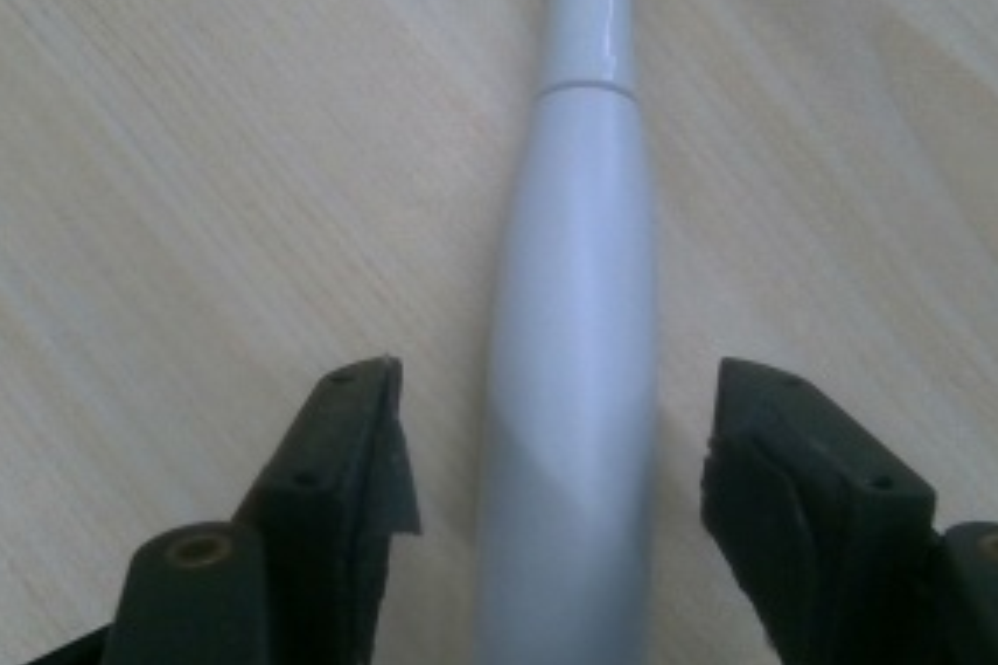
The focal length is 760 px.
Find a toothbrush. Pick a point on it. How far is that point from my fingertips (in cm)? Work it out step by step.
Where the fingertips would meet: at (545, 408), depth: about 11.2 cm
Toothbrush: at (572, 372), depth: about 9.4 cm
Ahead = object depth - fingertip depth = 9.4 - 11.2 = -1.8 cm
Right of the fingertips: about 0.2 cm
Down from the fingertips: about -0.5 cm
Distance = sqrt(ahead^2 + right^2 + down^2) = sqrt((-1.8)^2 + 0.2^2 + (-0.5)^2) = 1.9 cm
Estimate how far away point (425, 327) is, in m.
0.130
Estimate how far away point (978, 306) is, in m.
0.134
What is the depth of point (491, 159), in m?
0.134
